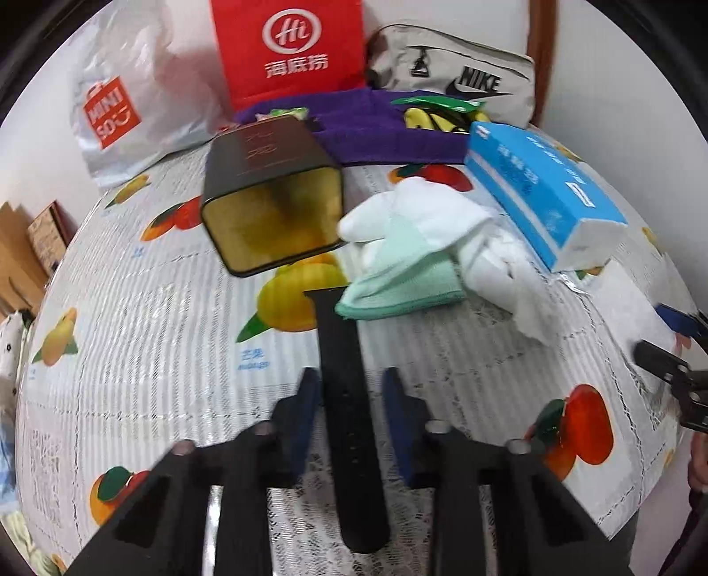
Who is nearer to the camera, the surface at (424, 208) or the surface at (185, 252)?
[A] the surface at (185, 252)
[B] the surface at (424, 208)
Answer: [B] the surface at (424, 208)
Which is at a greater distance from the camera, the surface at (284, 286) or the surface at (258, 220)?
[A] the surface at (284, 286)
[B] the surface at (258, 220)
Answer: [A] the surface at (284, 286)
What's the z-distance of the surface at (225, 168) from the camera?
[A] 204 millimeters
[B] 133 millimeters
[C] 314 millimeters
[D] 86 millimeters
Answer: [B] 133 millimeters
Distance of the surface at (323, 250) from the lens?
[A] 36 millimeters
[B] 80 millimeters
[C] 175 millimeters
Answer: [C] 175 millimeters
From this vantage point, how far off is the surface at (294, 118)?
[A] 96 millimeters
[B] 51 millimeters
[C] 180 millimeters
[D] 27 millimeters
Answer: [C] 180 millimeters
